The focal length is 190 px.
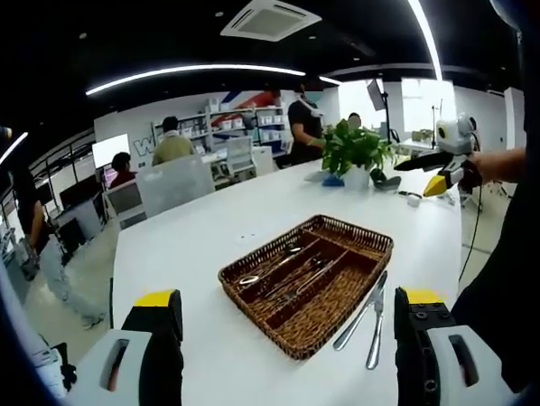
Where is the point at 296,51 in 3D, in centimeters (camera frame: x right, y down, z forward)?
(50.2, -322.3, 304.9)

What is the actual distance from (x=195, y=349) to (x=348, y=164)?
2.739 ft

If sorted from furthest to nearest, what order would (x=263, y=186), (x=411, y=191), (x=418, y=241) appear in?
(x=263, y=186) > (x=411, y=191) > (x=418, y=241)

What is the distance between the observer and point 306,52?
3.15 meters

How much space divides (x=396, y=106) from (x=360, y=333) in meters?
5.60

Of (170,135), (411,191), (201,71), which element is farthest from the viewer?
(201,71)

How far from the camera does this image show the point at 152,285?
0.41 meters

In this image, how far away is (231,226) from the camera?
68.3cm

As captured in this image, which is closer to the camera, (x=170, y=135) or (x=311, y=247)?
(x=311, y=247)

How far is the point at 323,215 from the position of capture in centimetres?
55.4

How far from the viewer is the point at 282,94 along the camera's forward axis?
18.854 ft

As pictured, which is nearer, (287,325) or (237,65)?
(287,325)

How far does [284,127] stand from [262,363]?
654.2 cm

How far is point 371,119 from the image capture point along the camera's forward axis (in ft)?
14.32

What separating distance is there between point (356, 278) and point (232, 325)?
27.6cm

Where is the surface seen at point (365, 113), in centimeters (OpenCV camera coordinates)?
(264.5, -256.6, 446.4)

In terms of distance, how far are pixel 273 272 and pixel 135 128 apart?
5740 millimetres

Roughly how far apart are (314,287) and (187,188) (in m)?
1.00

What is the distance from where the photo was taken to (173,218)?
2.736 ft

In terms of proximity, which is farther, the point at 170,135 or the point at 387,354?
the point at 170,135

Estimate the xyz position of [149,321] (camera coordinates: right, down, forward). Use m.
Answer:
(-0.059, 0.056, 0.065)

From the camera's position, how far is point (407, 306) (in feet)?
0.22

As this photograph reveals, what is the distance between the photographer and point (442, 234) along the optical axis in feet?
1.35
